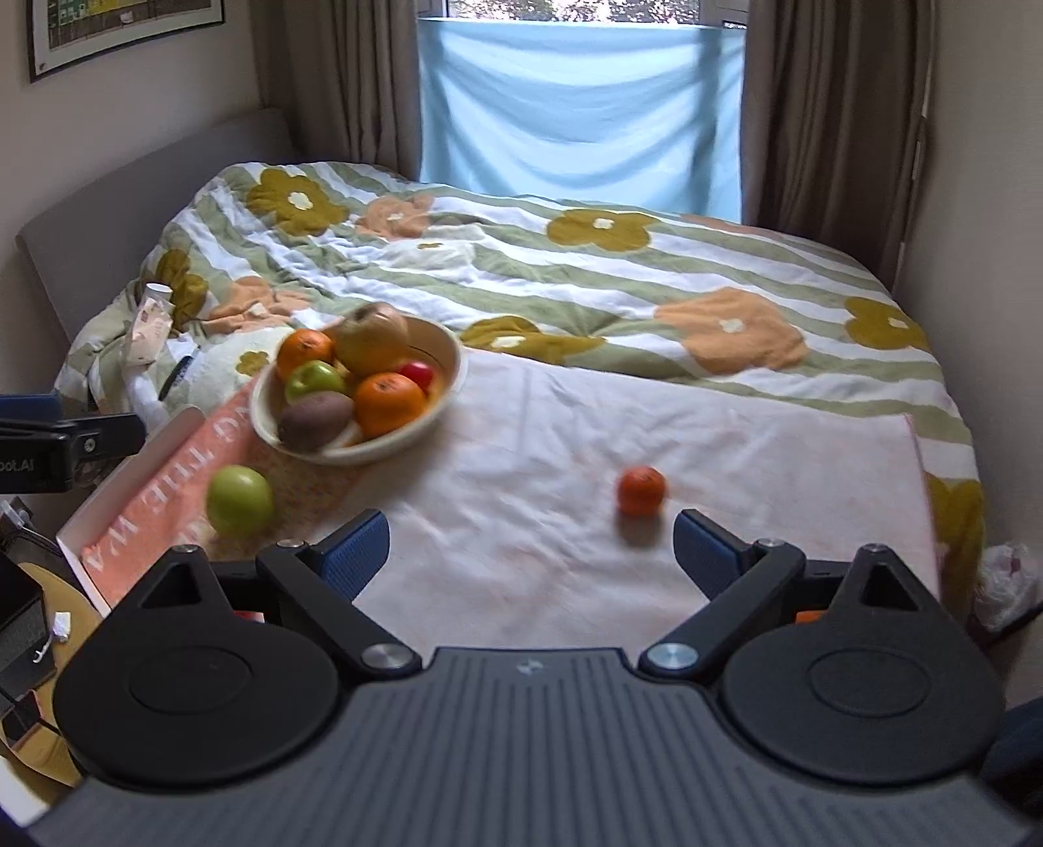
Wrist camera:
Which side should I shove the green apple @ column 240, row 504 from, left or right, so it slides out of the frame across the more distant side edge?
left
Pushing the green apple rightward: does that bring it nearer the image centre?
yes
